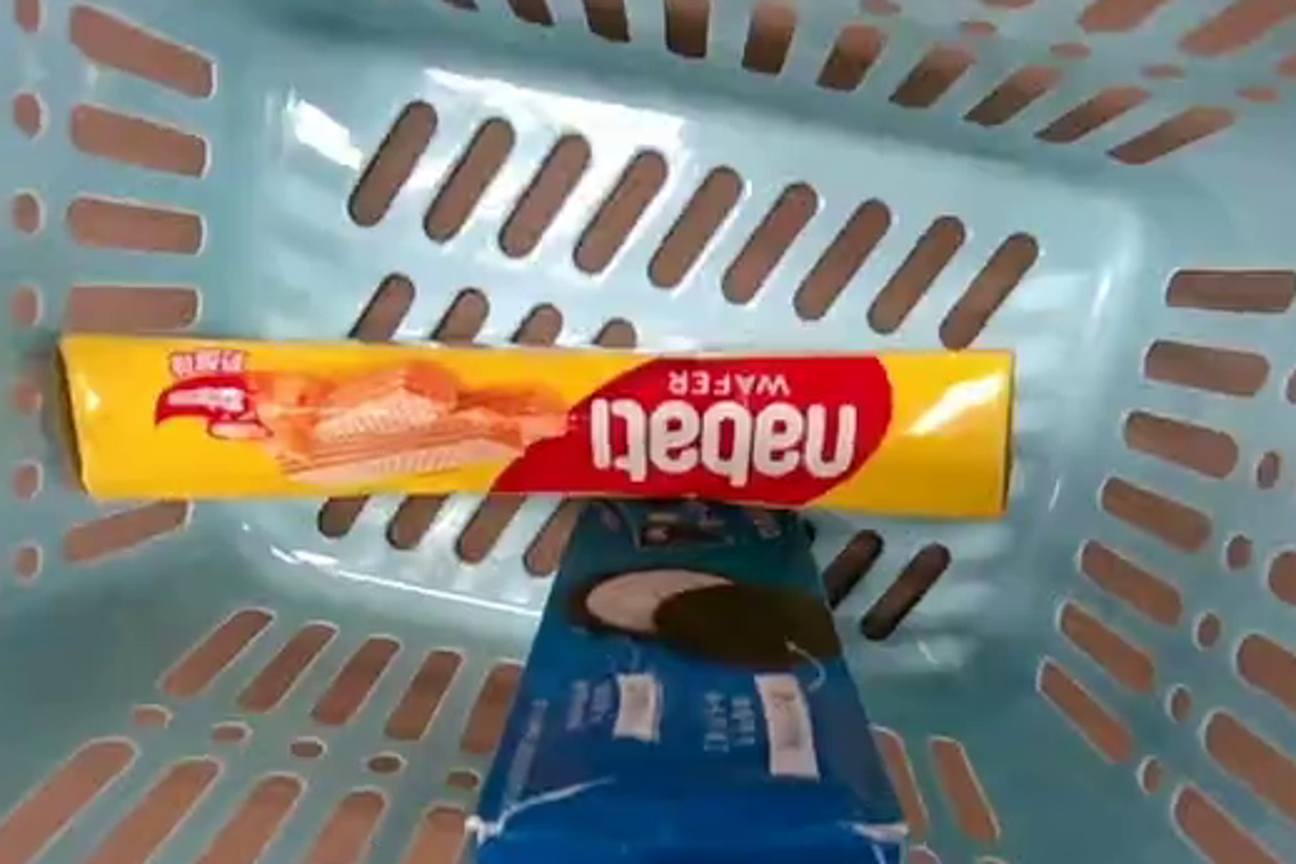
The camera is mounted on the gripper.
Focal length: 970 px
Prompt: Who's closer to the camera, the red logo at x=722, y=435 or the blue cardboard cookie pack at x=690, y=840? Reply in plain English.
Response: Should be the blue cardboard cookie pack.

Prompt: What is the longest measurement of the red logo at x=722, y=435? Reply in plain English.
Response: It's about 0.065 m long.

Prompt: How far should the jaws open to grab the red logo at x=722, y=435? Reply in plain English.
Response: I'd put it at 0.027 m.

